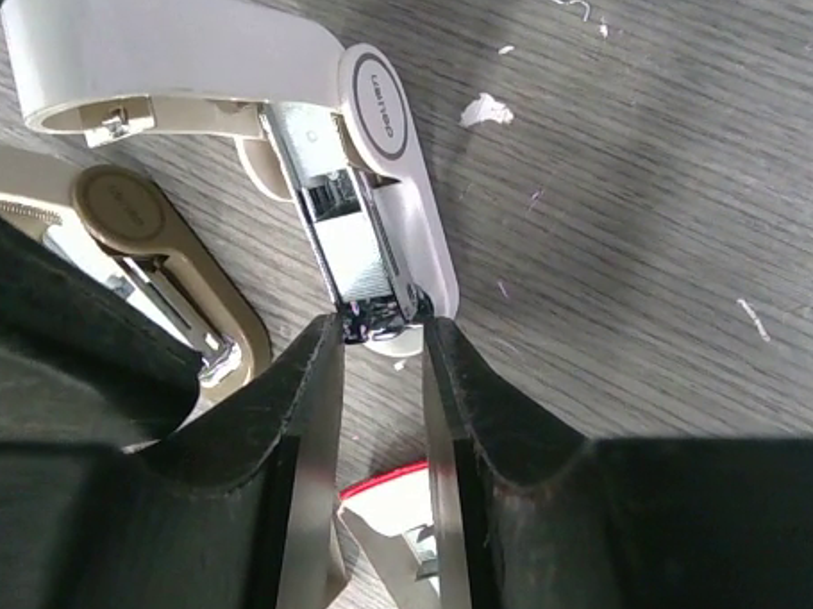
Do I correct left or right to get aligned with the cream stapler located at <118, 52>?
left
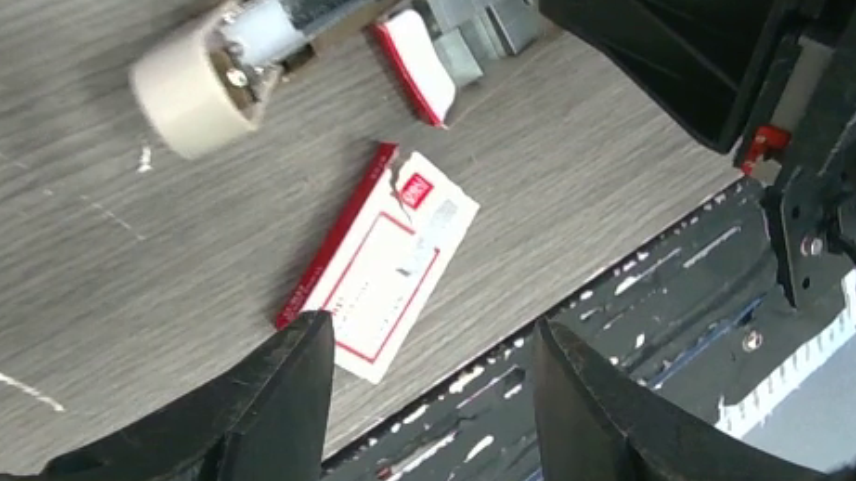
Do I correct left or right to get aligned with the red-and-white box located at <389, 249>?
left
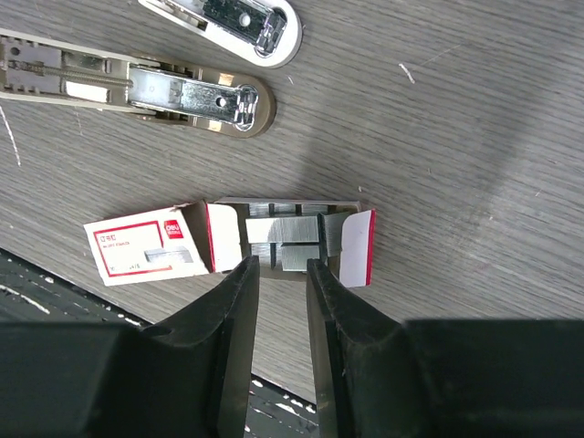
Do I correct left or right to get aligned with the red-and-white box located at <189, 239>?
left
